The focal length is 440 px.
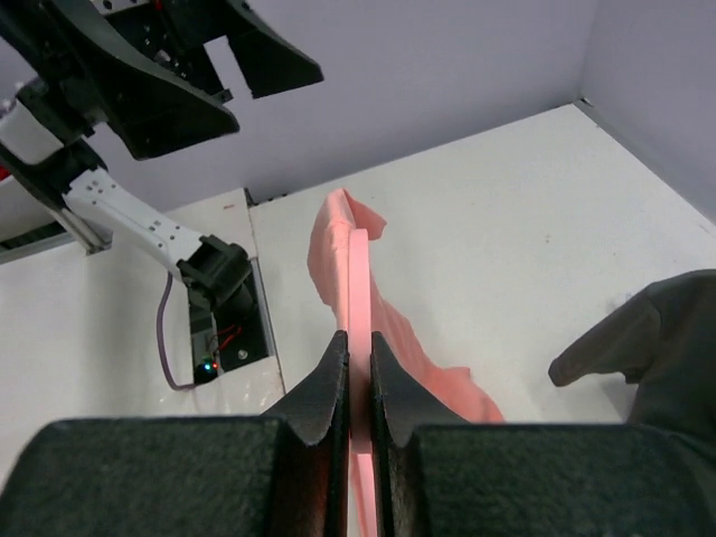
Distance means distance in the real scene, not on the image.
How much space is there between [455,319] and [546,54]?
0.59 m

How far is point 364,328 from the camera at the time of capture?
12.5 centimetres

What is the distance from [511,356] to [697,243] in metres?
0.35

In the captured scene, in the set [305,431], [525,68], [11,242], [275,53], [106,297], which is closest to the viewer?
[305,431]

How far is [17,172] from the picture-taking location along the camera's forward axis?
52.9cm

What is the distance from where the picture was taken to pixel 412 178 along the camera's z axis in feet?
2.75

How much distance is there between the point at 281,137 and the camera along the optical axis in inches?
32.34

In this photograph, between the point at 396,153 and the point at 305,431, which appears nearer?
the point at 305,431

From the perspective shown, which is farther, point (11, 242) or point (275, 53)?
point (11, 242)

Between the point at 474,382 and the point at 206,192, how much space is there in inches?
24.24

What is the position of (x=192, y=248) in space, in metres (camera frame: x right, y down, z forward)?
(-0.231, -0.035, 0.583)

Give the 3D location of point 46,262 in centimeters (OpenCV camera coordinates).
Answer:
(-61.3, -2.5, 83.2)

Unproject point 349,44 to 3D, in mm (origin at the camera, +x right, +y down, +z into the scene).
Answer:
(-29, -387, 732)

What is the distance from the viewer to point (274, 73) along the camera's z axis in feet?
1.13

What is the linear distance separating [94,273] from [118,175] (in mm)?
185

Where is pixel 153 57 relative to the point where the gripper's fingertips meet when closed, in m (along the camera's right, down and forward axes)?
(-0.147, -0.169, 0.153)

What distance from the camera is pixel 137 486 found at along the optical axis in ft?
0.10

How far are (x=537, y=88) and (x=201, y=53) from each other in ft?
2.58

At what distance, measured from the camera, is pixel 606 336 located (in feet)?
1.43

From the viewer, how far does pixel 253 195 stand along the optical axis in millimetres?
898

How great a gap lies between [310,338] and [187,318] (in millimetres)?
213

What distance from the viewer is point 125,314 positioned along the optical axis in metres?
0.73

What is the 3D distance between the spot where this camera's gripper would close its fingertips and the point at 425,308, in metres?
0.52

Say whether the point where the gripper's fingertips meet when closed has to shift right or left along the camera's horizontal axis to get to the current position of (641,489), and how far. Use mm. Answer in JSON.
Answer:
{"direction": "right", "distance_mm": 21}

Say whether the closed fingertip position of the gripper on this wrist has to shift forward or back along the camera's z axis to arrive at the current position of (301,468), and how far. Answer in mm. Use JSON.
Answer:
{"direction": "back", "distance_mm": 103}

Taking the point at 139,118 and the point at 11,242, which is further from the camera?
the point at 11,242

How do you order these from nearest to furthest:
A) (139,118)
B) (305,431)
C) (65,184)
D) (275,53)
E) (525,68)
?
(305,431)
(139,118)
(275,53)
(65,184)
(525,68)
